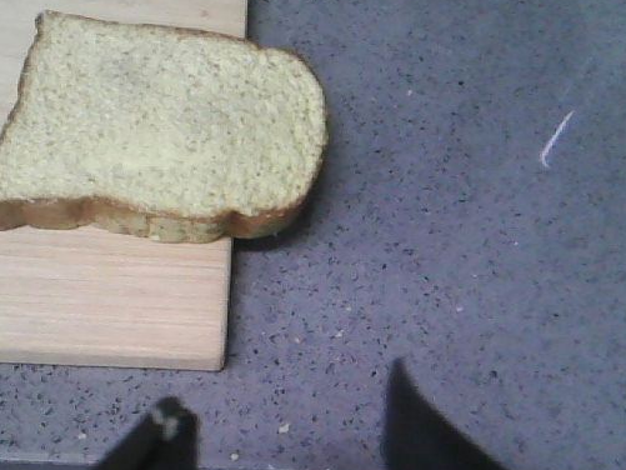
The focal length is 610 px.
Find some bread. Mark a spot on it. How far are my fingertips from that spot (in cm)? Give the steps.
Where the fingertips would meet: pixel (290, 438), depth ≈ 11.7 cm
Bread: pixel (169, 134), depth ≈ 27.5 cm
Forward = object depth - fingertip depth = 27.5 - 11.7 = 15.8 cm
Right of the fingertips ≈ -5.0 cm
Down from the fingertips ≈ -9.2 cm
Total distance = sqrt(forward^2 + right^2 + down^2) = sqrt(15.8^2 + (-5.0)^2 + (-9.2)^2) = 19.0 cm
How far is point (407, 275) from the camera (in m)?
0.29
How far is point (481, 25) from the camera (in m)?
0.38
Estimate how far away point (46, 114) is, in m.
0.28
